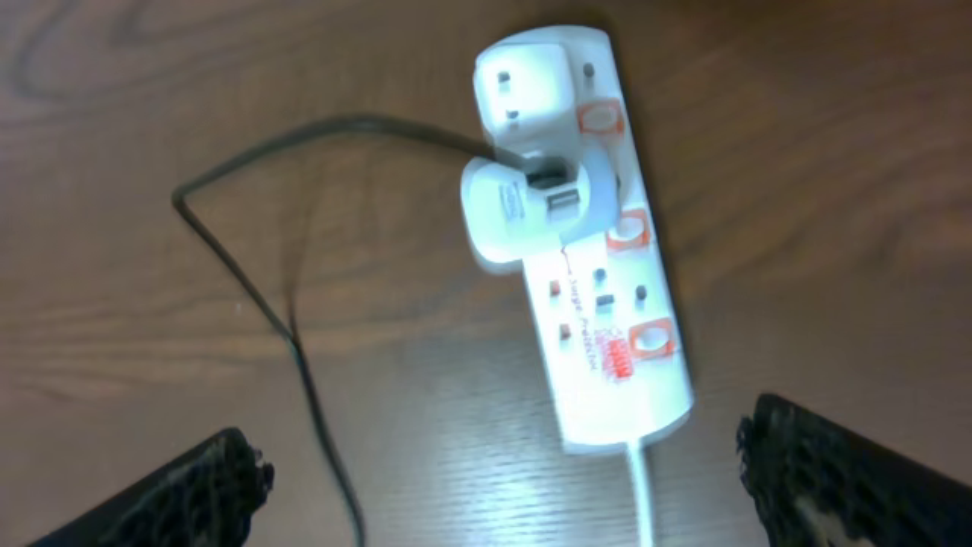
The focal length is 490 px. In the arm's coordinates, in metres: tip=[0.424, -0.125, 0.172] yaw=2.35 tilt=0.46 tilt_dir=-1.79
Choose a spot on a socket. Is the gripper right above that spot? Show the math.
Socket: pixel (600, 297)
Where the gripper would land: (564, 329)
Offset right in the picture ≈ 0.018 m
Offset up in the picture ≈ 0.016 m
Picture right, in the arm's axes = (cos(yaw), sin(yaw)) = (cos(2.35), sin(2.35)) = (-0.703, 0.711)
Picture up, in the arm's axes = (-sin(yaw), cos(yaw)) = (-0.711, -0.703)
Move = offset right × picture right + offset up × picture up = 0.018 × (-0.703, 0.711) + 0.016 × (-0.711, -0.703) = (-0.024, 0.002) m
New position = tip + move = (0.424, -0.125) + (-0.024, 0.002) = (0.400, -0.123) m
Length of the move = √((-0.024)² + 0.002²) = 0.024 m
Lined up (within 0.02 m)? 0.024 ≥ 0.02, so no
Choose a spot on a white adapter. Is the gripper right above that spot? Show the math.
White adapter: pixel (532, 215)
Where the gripper would land: (564, 329)
Offset right in the picture ≈ -0.012 m
Offset up in the picture ≈ 0.054 m
Picture right, in the arm's axes = (cos(yaw), sin(yaw)) = (cos(2.35), sin(2.35)) = (-0.703, 0.711)
Picture up, in the arm's axes = (-sin(yaw), cos(yaw)) = (-0.711, -0.703)
Move = offset right × picture right + offset up × picture up = -0.012 × (-0.703, 0.711) + 0.054 × (-0.711, -0.703) = (-0.030, -0.046) m
New position = tip + move = (0.424, -0.125) + (-0.030, -0.046) = (0.394, -0.171) m
Length of the move = √((-0.030)² + (-0.046)²) = 0.055 m
Lined up (within 0.02 m)? 0.055 ≥ 0.02, so no
